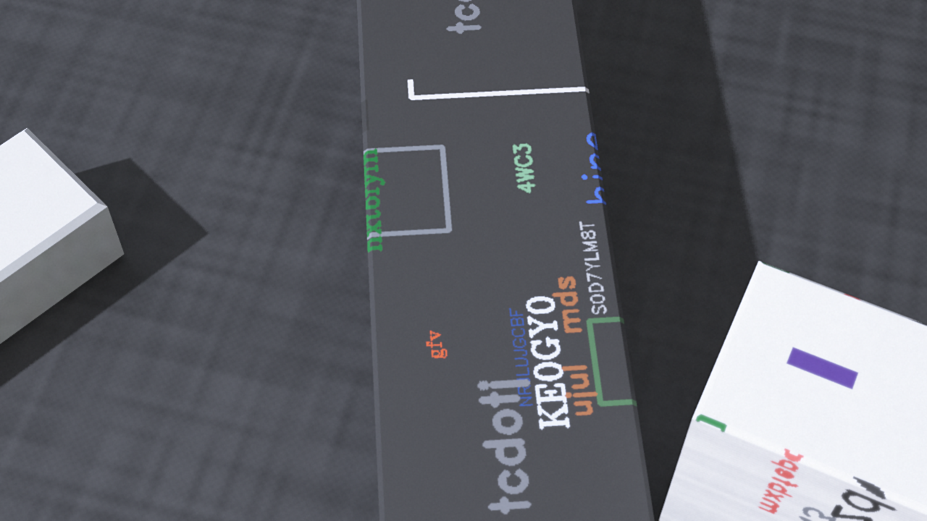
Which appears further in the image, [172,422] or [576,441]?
[172,422]

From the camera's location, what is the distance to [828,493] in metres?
0.191

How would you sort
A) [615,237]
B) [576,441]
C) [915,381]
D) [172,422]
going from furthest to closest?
[615,237] > [172,422] > [576,441] > [915,381]

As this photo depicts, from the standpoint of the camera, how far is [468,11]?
0.898 ft

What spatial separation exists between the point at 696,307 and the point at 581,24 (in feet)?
0.247

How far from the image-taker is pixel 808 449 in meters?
0.188

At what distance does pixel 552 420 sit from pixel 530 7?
0.286 feet

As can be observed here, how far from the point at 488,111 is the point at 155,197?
7.7 cm

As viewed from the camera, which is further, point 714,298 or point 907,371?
point 714,298

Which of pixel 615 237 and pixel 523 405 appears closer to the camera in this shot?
pixel 523 405

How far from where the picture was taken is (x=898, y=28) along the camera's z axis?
32.1cm

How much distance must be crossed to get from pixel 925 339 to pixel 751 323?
0.078 ft

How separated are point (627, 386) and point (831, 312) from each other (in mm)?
42

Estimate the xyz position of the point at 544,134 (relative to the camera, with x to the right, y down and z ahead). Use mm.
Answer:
(15, -23, 258)

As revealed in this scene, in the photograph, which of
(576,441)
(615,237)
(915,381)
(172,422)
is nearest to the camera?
(915,381)

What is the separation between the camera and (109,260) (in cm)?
28.3

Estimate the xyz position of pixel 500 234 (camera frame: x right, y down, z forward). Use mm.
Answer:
(6, -5, 247)

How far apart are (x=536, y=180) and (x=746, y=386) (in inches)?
2.83

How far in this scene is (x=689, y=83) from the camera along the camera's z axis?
31.2 cm

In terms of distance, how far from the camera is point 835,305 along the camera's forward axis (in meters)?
0.200

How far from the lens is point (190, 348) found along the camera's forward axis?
0.276 m

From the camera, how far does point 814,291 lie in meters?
0.201

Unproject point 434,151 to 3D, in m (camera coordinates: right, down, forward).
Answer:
(-0.005, -0.019, 0.256)
